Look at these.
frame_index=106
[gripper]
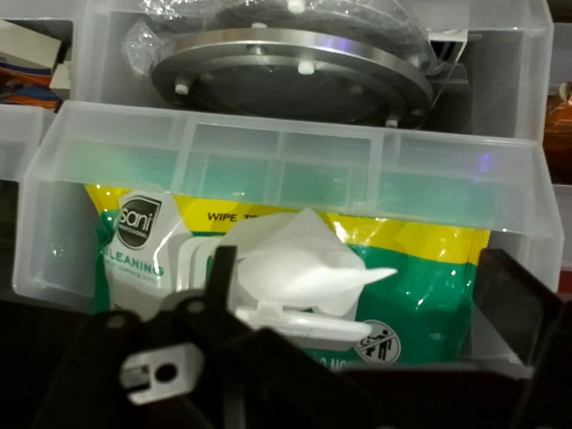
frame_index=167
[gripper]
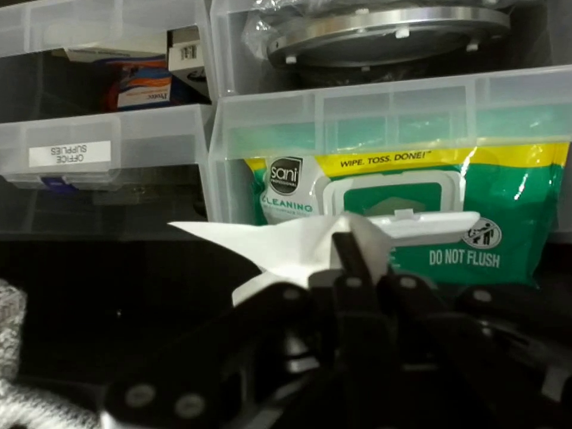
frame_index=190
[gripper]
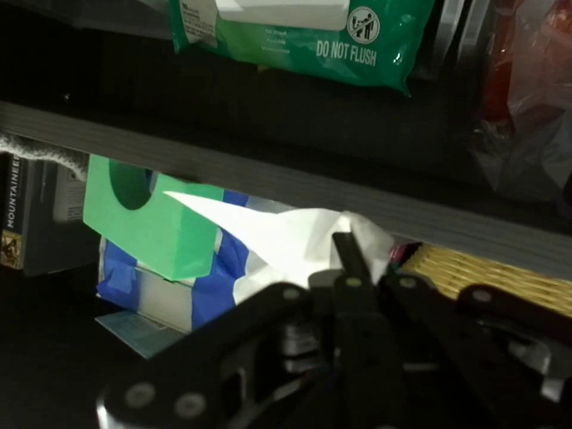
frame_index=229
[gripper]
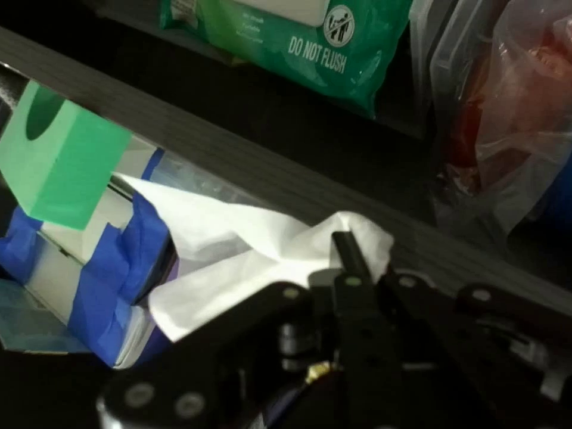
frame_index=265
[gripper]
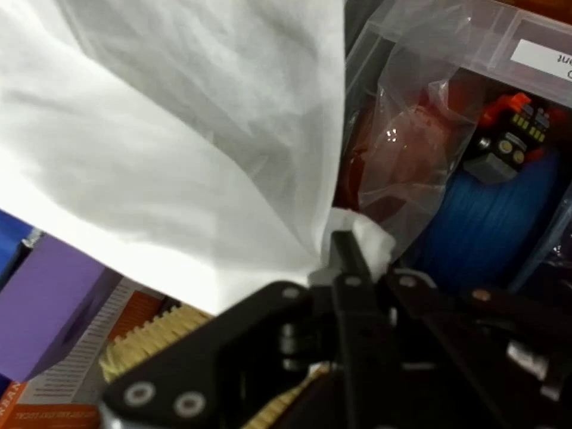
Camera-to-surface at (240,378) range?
Approximately 9.9 cm.

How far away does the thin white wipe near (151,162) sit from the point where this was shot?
It's roughly 18.3 cm from the lens.

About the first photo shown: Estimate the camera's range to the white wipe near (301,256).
21.5 cm or so.

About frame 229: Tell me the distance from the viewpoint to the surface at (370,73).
Its depth is about 34.0 cm.

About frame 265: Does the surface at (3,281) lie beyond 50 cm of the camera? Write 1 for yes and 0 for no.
0

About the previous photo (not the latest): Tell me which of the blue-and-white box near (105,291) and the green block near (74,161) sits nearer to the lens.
The green block is closer to the camera.

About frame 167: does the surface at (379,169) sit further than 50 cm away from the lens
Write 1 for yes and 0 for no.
0

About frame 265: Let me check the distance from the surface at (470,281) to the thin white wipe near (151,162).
That's roughly 27.9 cm.

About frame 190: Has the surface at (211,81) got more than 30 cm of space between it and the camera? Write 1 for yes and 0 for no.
1

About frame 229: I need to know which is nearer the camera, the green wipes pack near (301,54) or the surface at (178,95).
The green wipes pack near (301,54).

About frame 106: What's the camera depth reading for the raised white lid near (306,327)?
23.1 cm from the camera.

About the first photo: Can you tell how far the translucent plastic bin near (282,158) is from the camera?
Around 23.3 cm.

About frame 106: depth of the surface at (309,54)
Around 23.5 cm.

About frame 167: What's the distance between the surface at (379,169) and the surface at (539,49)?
It's about 17.6 cm.

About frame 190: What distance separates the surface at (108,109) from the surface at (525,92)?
I get 63.7 cm.

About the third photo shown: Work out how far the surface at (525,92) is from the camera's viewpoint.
35.7 cm, roughly.

